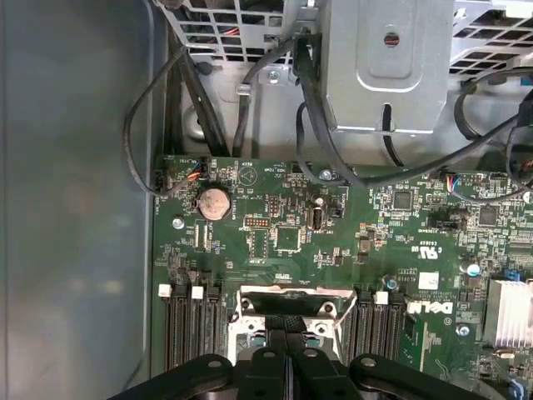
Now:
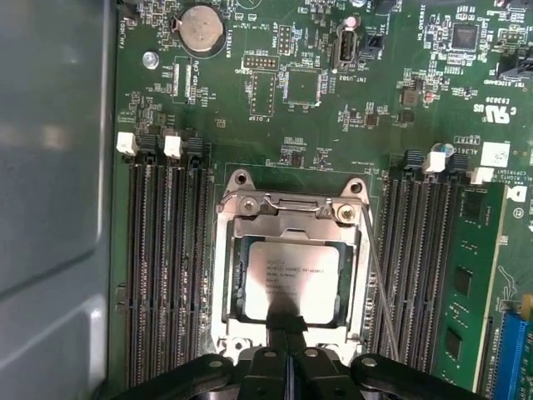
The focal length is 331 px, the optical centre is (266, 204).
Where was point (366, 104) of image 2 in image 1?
[334, 249]
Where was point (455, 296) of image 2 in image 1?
hidden
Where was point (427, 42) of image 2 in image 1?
[376, 204]
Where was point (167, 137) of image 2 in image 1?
[194, 287]
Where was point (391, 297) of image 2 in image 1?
hidden
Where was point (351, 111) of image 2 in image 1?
[323, 254]
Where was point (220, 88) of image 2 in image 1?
[228, 241]
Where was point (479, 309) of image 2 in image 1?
out of view
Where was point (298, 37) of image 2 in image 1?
[283, 204]
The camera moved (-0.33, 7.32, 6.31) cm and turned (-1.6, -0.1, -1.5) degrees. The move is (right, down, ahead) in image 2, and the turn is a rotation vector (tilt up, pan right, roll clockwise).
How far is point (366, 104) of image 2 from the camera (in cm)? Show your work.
Same point in image 1: (334, 249)
Lens distortion: small
Corrected for the turn = (334, 249) rotated by (1.6, 0.1, 1.5) degrees = (333, 241)
Parallax in y = 241 - 104 = 137 px
Pixels from centre = 241 - 204 = 37 px
Depth = (focal length * move down - pixels from centre * move ahead) / parallax = (331 * 7.32 - 37 * 6.31) / 137 = (2422.92 - 233.47) / 137 = 2189.45 / 137 = 16.0 cm
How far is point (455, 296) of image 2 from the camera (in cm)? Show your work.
Same point in image 1: hidden, so can't triangulate
Depth by eye ~ 15.4 cm
